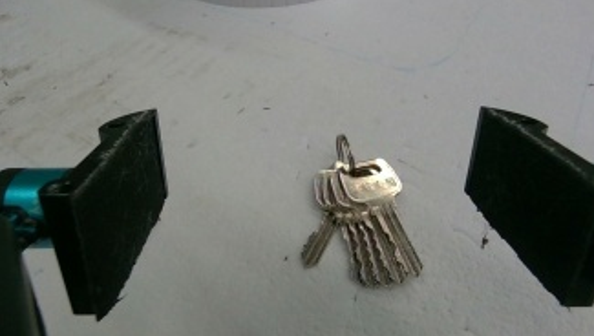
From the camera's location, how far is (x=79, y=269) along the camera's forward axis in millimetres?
71

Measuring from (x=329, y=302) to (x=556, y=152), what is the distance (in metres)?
0.086

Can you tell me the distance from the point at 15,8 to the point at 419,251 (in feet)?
1.048

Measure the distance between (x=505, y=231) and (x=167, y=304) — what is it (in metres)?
0.109

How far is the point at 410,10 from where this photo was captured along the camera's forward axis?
267 millimetres

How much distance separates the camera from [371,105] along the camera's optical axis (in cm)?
20.4

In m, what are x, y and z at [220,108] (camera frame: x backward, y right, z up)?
(-0.204, -0.040, 0.031)

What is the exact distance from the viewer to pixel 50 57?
0.780 feet

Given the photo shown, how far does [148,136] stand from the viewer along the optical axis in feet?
0.329

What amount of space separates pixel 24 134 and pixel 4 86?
0.049m

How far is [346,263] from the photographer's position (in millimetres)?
148

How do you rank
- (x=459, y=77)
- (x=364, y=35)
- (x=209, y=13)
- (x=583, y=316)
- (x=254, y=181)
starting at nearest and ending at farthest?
1. (x=583, y=316)
2. (x=254, y=181)
3. (x=459, y=77)
4. (x=364, y=35)
5. (x=209, y=13)

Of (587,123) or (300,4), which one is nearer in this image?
(587,123)

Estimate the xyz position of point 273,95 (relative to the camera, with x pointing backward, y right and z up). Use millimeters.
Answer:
(-210, -13, 38)

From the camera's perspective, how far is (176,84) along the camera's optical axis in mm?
217

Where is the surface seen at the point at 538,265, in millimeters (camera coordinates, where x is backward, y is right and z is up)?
(-87, 52, -21)

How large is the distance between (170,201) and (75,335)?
0.058 metres

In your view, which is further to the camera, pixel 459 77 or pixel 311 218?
pixel 459 77

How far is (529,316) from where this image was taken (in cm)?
13.5

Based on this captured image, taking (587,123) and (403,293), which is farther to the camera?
(587,123)

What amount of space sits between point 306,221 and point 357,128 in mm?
59

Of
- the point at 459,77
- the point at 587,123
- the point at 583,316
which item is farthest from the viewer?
the point at 459,77

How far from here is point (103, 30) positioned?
25.7 cm
